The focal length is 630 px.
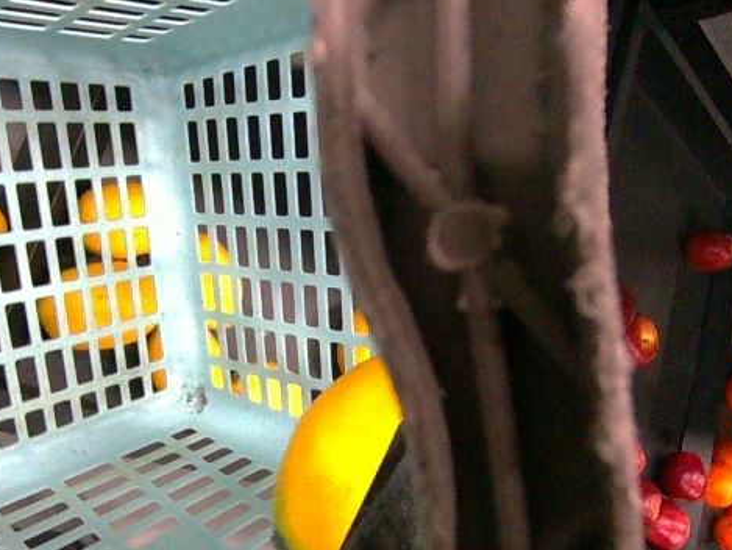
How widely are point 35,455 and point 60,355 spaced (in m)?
0.051

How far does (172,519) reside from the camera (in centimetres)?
27.0

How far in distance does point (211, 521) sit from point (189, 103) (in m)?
0.210

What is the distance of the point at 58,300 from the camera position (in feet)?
0.990

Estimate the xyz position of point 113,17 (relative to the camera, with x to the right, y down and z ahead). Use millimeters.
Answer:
(-105, -106, 264)

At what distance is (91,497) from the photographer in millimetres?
282

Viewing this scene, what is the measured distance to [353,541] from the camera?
0.078 metres

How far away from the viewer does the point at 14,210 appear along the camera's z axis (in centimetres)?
27.9

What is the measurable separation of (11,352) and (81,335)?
33 mm

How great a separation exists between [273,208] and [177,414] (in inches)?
5.11

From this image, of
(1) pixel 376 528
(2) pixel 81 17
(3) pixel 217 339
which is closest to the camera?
(1) pixel 376 528

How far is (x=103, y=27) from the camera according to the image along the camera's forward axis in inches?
10.82

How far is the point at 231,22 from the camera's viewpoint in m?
0.273

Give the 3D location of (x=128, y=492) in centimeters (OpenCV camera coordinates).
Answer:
(-11.2, 10.3, 28.9)

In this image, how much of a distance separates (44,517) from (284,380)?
0.127 meters

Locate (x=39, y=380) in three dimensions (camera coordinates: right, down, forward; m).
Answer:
(-0.158, 0.051, 0.300)

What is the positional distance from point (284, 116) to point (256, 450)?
164 mm

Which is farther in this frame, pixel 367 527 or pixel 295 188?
pixel 295 188

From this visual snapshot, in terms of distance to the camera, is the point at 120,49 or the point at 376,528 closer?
the point at 376,528

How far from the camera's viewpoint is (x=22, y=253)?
285mm

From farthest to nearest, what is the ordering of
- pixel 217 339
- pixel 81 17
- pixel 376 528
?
pixel 217 339 → pixel 81 17 → pixel 376 528

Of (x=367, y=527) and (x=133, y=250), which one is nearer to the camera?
(x=367, y=527)

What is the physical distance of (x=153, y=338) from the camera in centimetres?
34.3
